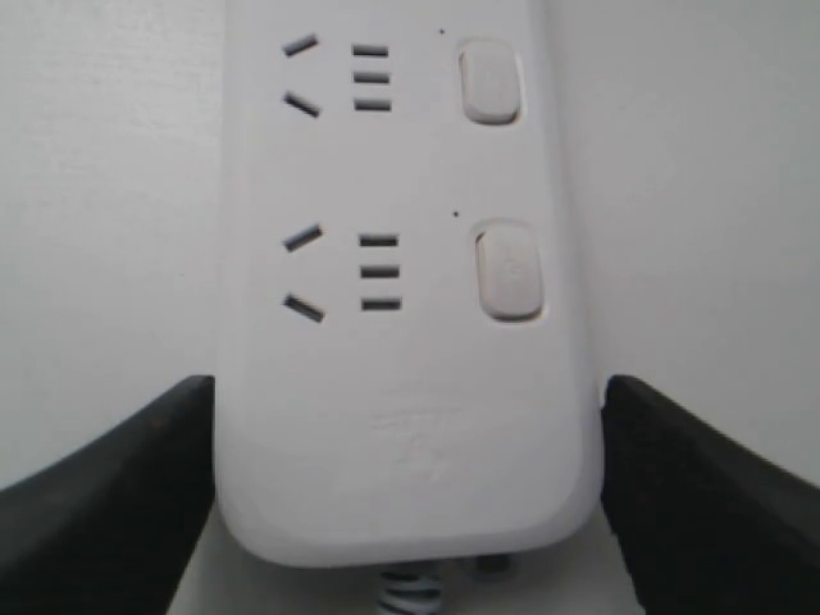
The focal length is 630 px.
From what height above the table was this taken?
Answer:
14.2 cm
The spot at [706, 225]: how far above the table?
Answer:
0.0 cm
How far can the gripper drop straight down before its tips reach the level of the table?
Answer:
2.0 cm
